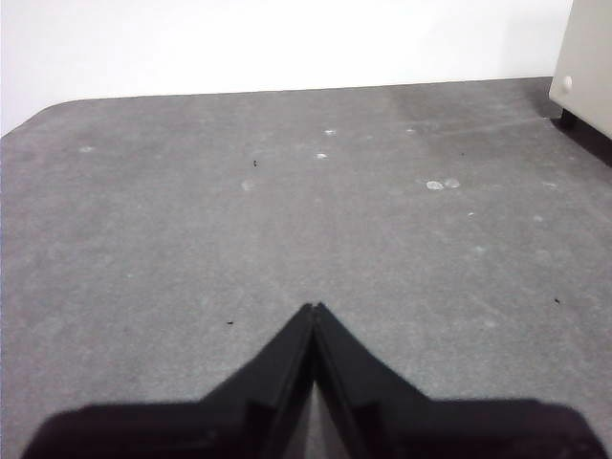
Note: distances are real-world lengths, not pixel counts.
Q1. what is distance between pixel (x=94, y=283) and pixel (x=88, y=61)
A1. About 49.9 centimeters, straight-line.

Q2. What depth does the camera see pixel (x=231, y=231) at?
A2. Maybe 37.5 centimeters.

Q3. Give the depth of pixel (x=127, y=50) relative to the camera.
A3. About 67.0 centimeters.

